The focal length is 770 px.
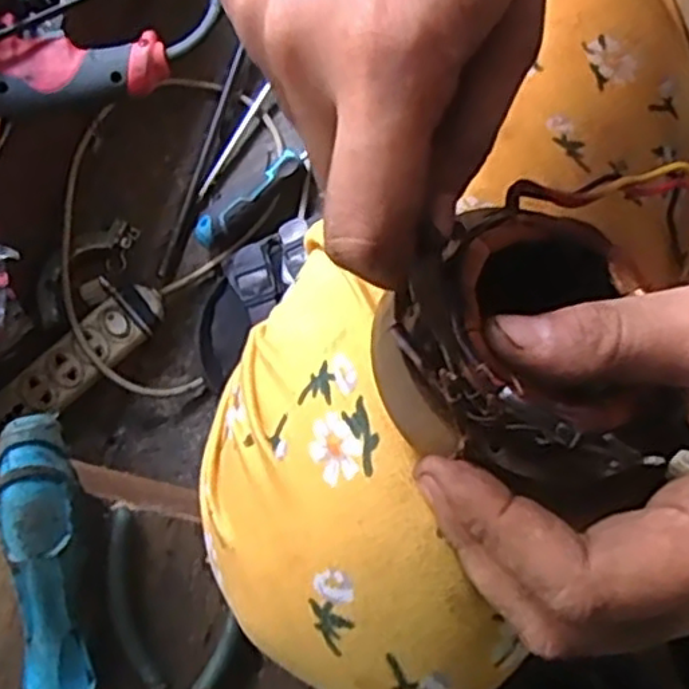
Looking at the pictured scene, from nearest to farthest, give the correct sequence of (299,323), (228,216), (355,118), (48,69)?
(355,118), (299,323), (48,69), (228,216)

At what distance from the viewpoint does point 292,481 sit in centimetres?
23.1

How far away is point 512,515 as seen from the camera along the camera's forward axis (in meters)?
0.180

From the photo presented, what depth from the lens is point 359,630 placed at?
0.728 feet

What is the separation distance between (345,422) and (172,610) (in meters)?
0.154

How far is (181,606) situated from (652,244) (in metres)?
0.238

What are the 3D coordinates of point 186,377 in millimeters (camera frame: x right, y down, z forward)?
(-137, 27, 663)

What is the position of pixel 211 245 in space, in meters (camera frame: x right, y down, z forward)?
(-0.115, -0.085, 0.648)

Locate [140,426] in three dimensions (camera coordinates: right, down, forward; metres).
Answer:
(-0.174, 0.068, 0.653)

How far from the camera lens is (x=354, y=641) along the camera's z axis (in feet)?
0.733

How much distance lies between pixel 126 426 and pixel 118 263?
0.140 m

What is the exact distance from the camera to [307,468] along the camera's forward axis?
229 mm

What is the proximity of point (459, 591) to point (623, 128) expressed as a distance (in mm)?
178

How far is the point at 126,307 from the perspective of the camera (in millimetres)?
632

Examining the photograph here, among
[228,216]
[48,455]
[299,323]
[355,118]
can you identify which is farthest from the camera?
[228,216]

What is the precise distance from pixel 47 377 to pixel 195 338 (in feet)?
0.406

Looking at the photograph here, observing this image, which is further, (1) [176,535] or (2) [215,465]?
(1) [176,535]

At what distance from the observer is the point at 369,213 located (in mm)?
162

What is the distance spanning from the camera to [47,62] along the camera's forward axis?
51.2 centimetres

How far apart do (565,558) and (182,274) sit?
54.8 cm

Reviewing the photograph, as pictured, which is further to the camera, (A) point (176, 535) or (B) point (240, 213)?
(B) point (240, 213)

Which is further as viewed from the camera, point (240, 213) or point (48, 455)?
point (240, 213)

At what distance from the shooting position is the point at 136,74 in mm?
518
